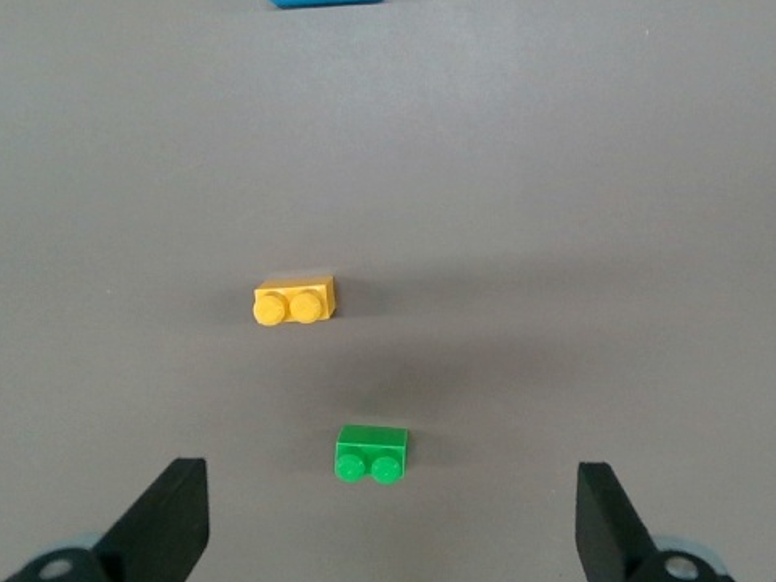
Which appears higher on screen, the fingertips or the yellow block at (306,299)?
the yellow block at (306,299)
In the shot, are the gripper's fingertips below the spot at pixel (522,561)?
no
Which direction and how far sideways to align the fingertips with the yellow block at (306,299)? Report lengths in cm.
left: 10.0 centimeters
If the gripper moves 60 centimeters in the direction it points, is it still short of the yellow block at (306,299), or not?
no
